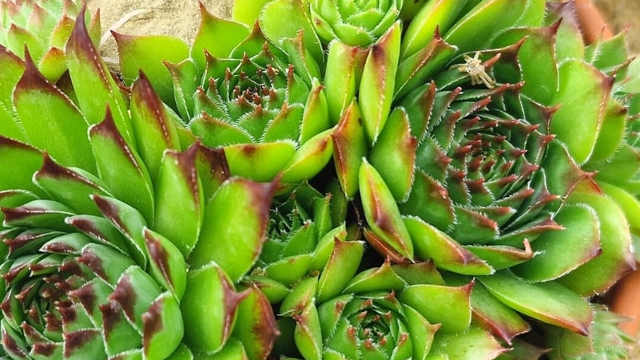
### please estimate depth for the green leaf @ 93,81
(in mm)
201 mm

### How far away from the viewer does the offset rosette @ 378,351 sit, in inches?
8.0 in

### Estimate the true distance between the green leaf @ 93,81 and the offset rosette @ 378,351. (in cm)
7.9 cm

